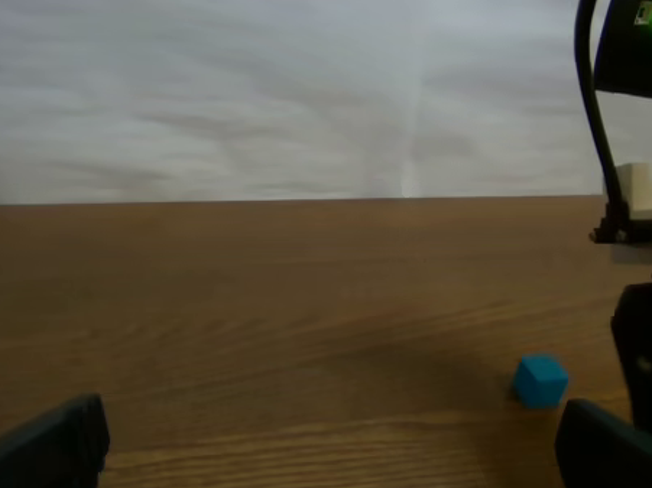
Q: what's the forward distance to the blue cube from the fingertips along the gripper's axis
Roughly is fine.
A: 8 in
Q: how far left-right is the blue cube relative to the hand
Roughly is fine.
A: right 5 in
